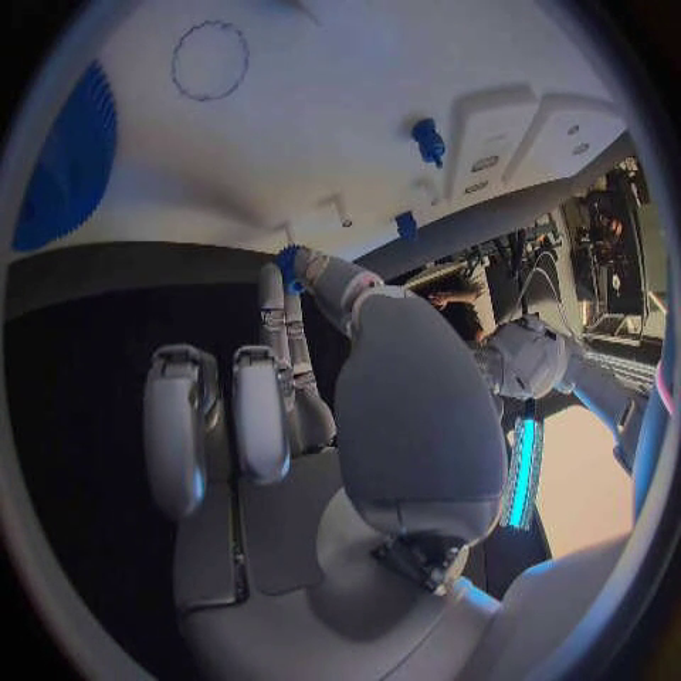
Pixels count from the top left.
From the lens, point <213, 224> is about 10 cm away.
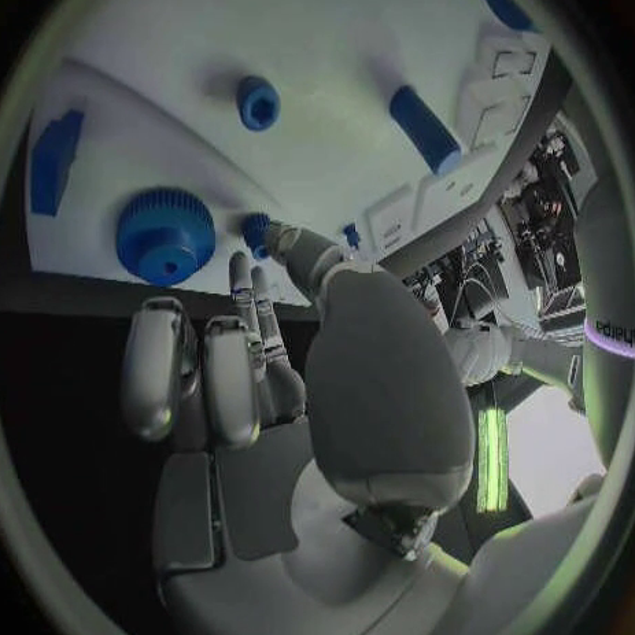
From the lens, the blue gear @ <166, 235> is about 7 cm away.
